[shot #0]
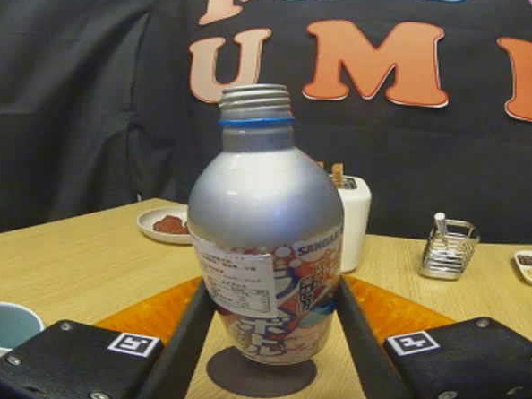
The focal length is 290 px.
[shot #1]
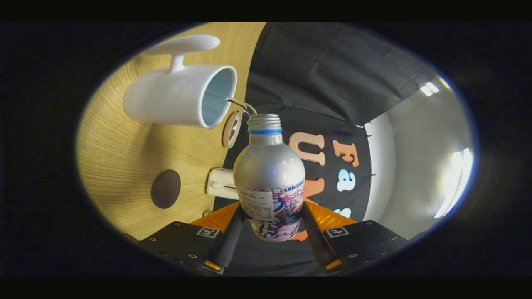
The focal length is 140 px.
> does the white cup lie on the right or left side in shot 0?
right
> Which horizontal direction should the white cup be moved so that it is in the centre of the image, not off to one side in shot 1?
right
